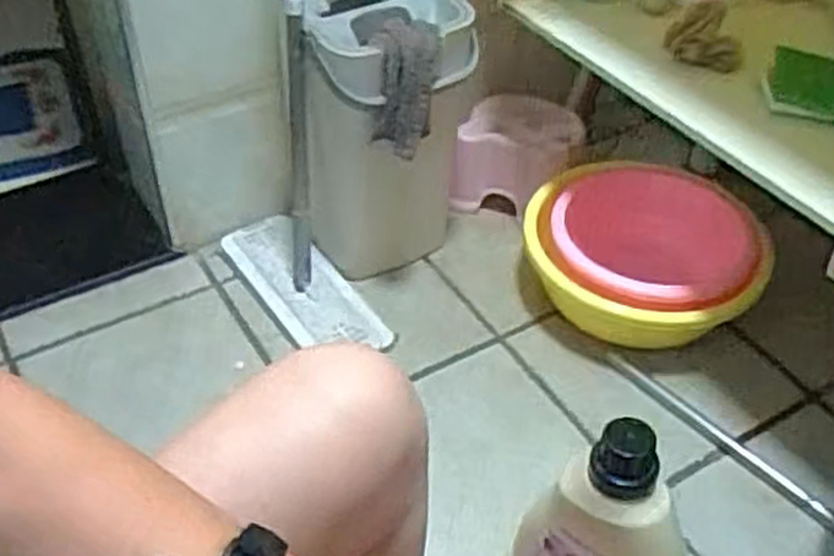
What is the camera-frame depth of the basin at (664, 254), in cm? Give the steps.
Opposite edges: (525, 254), (775, 254)
Actual size across the line of sight: about 35.7 cm
Size in pixels = 775 - 525 = 250 px
Focal length: about 860 px
Depth = focal length * actual size / size in pixels = 860 * 35.7 / 250 = 122.8 cm
